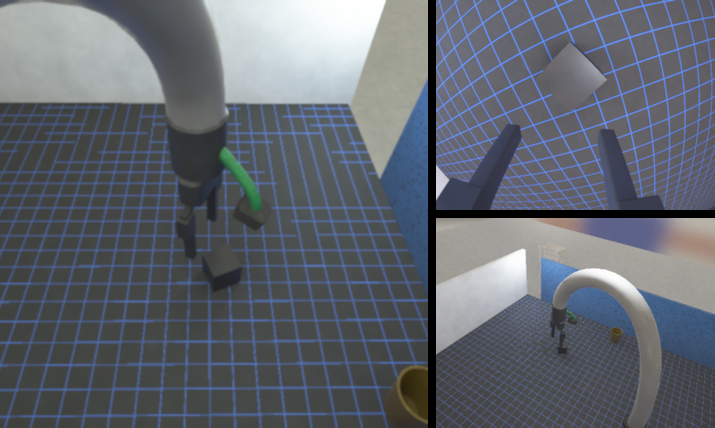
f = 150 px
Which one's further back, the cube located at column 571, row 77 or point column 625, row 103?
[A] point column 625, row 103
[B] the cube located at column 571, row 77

A

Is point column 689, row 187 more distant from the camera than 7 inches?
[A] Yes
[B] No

A

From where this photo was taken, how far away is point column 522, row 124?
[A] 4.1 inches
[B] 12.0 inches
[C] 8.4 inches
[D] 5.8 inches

C

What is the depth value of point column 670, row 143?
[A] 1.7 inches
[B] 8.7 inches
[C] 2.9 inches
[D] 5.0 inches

B

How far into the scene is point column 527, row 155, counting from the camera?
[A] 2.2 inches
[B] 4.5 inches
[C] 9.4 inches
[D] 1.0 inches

C

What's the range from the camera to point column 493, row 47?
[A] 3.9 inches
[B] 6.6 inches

B

